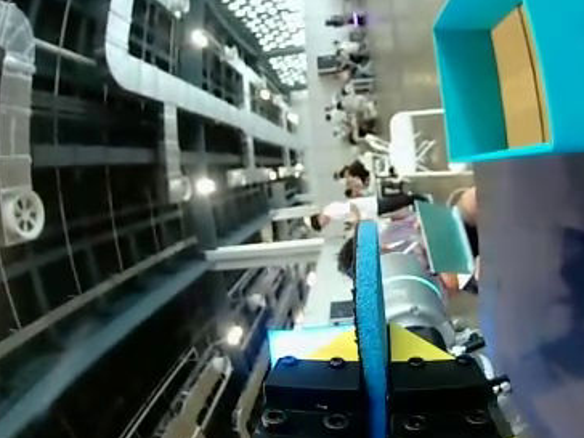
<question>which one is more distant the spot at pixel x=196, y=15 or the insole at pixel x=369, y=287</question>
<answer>The spot at pixel x=196, y=15</answer>
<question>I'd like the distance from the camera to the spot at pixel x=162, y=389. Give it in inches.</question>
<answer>Approximately 206.7 inches</answer>
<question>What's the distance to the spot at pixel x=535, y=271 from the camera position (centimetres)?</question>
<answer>Approximately 52.7 centimetres</answer>
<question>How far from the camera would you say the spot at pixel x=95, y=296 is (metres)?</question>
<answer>Approximately 4.783 metres</answer>
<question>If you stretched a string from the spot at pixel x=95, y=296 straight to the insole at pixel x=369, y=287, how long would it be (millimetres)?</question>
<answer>Approximately 5879 millimetres</answer>
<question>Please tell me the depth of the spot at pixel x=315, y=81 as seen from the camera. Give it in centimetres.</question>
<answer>Approximately 757.9 centimetres</answer>
